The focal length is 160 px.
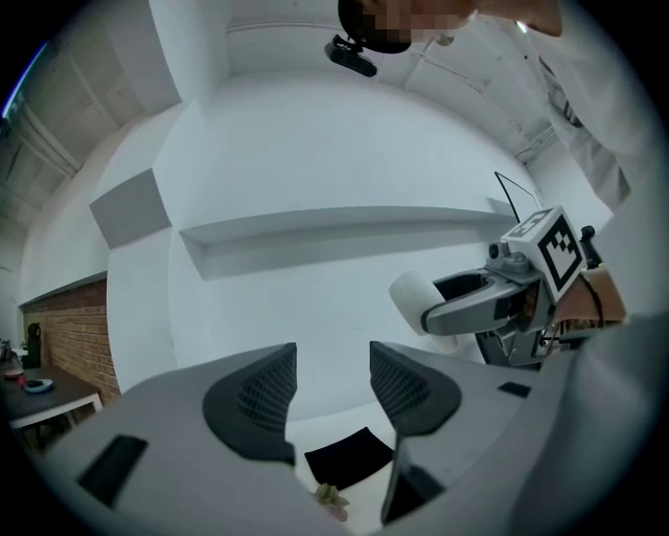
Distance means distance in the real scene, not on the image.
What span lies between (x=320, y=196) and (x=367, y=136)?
0.492 m

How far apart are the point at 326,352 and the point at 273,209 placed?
540 millimetres

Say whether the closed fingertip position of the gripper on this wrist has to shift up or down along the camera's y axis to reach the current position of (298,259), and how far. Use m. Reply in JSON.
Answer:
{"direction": "up", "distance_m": 0.081}

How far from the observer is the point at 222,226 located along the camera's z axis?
1.523 ft

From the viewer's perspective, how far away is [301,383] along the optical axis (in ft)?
1.645

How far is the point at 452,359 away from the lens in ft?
0.179

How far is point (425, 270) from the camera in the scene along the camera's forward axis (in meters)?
0.724

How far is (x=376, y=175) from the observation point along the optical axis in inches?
23.37

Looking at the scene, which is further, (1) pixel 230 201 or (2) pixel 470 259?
(2) pixel 470 259

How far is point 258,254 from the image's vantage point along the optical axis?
59.0 cm

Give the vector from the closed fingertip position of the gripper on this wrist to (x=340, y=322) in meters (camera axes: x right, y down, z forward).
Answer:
(0.016, 0.168, 0.480)

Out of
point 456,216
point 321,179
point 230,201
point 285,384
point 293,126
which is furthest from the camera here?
point 456,216

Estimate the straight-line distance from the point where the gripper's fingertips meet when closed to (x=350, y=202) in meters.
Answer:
0.509

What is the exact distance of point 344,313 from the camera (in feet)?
1.975

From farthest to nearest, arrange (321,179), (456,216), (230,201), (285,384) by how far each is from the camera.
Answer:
(456,216)
(321,179)
(230,201)
(285,384)

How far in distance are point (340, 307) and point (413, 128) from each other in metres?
1.229

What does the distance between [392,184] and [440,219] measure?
1.360ft

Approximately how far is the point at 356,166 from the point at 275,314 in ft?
2.193

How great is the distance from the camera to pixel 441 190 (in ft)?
2.195

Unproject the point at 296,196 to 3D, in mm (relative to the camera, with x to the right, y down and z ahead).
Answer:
(-128, -236, 501)

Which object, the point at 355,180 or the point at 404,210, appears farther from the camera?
the point at 404,210

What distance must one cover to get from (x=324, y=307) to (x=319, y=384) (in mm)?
302

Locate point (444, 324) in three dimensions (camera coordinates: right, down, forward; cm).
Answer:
(8.7, 4.6, 10.5)

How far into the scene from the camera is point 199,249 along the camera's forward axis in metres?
0.518

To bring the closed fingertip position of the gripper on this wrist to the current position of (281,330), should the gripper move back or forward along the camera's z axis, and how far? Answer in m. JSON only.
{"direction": "forward", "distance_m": 0.433}

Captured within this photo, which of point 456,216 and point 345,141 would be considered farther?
point 456,216

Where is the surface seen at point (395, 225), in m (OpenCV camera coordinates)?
(0.308, -0.202, 0.747)
